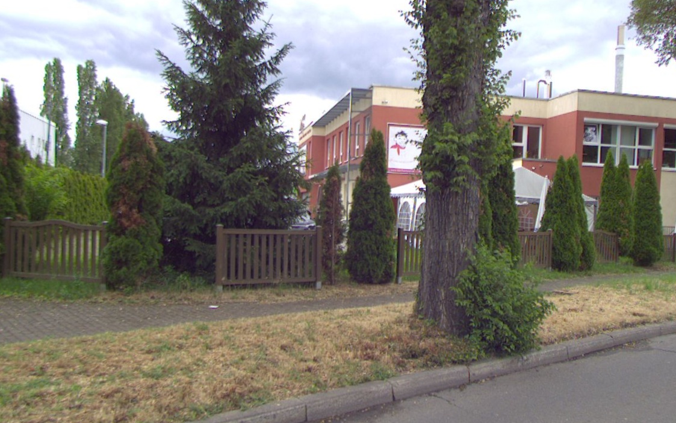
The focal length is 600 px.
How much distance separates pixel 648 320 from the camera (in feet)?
28.9

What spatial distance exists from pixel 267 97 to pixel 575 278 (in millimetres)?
8722

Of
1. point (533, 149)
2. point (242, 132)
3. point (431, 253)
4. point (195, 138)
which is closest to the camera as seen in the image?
point (431, 253)

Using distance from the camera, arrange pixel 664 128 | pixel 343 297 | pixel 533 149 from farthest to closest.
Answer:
1. pixel 533 149
2. pixel 664 128
3. pixel 343 297

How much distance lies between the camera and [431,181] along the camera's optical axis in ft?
21.8

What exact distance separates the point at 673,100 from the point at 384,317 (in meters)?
25.7

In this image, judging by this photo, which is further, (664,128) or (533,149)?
(533,149)

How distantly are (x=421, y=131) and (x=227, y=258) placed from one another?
475 centimetres

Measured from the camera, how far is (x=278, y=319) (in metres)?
7.09

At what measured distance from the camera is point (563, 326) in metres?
7.71

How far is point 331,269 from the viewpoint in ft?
38.3

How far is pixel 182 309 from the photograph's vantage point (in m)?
8.66

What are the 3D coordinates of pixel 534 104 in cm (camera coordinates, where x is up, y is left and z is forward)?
(490, -938, 2857)

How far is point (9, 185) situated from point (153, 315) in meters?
4.38

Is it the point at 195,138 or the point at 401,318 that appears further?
the point at 195,138

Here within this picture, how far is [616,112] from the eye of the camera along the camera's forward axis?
26609 millimetres

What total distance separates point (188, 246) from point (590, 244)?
36.7 feet

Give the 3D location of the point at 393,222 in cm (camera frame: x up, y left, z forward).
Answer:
(-22, -115, 1222)

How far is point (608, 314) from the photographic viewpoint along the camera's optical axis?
8.66 meters

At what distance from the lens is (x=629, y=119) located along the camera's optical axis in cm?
2669

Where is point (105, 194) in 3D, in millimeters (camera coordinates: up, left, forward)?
(248, 3663, 9511)

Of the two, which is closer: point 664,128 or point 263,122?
point 263,122

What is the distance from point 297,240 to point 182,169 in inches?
95.3
